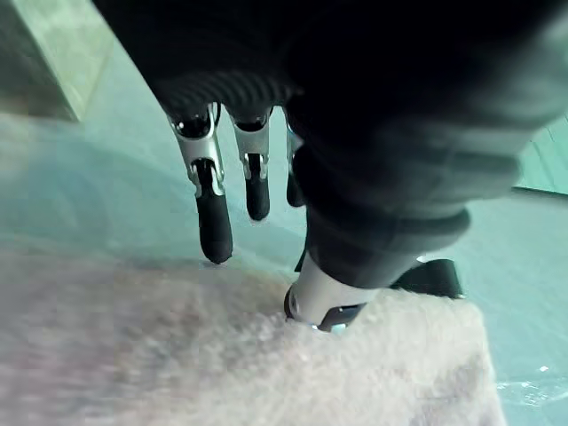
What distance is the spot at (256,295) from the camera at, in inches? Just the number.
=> 5.1
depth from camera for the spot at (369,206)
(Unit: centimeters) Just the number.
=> 6.7
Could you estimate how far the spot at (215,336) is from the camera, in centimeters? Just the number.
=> 12.3
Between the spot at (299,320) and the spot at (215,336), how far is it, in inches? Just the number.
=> 1.7
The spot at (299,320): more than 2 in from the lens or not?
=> Yes.
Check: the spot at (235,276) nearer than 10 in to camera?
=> Yes.
